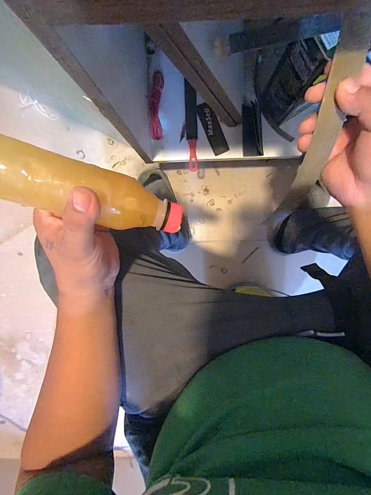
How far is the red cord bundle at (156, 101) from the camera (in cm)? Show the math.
Edge pixels: (156, 70), (155, 140)
Actual size ≈ 17.6 cm
Apparent size = √((156 − 155)² + (140 − 70)²) = 70 px
Focal length ≈ 230 px
Depth = focal length × actual size / apparent size = 230 × 17.6 / 70 = 57.8 cm
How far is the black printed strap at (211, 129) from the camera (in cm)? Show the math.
Edge pixels: (201, 103), (223, 153)
Actual size ≈ 14.4 cm
Apparent size = √((223 − 201)² + (153 − 103)²) = 55 px
Depth = focal length × actual size / apparent size = 230 × 14.4 / 55 = 60.2 cm
